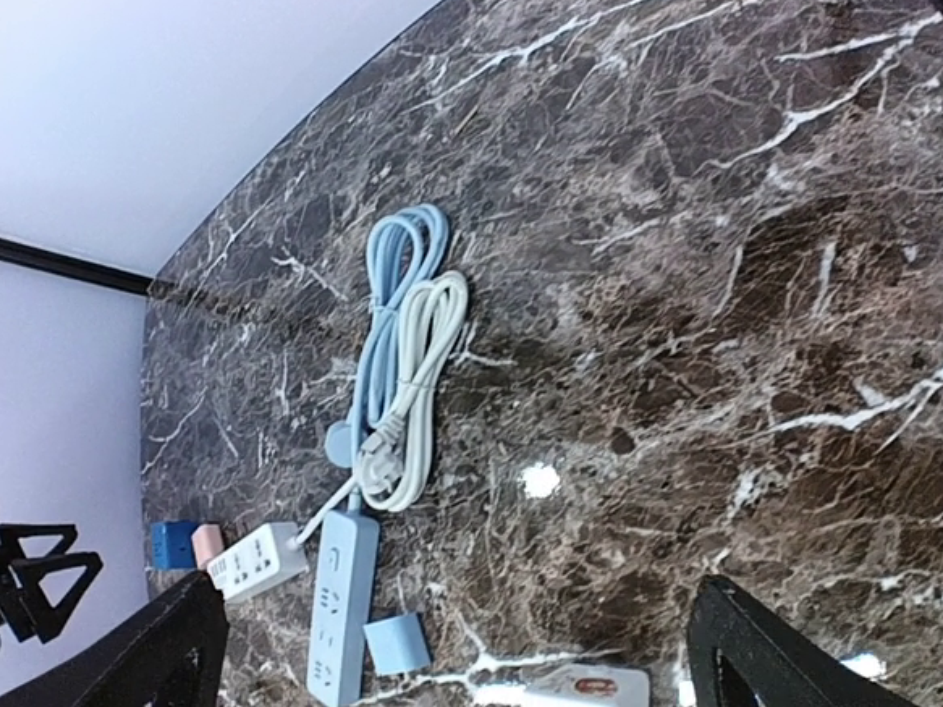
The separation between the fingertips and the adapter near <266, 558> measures 44 cm.
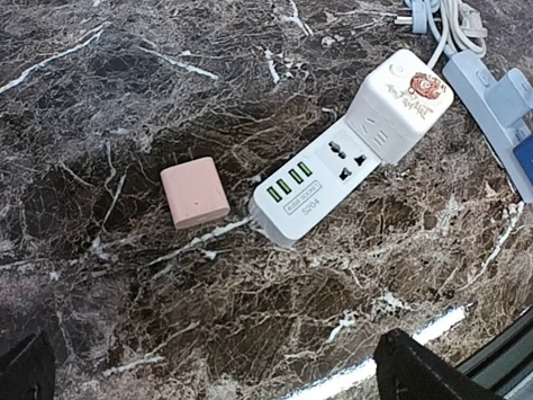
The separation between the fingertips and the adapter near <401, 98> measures 22 cm.
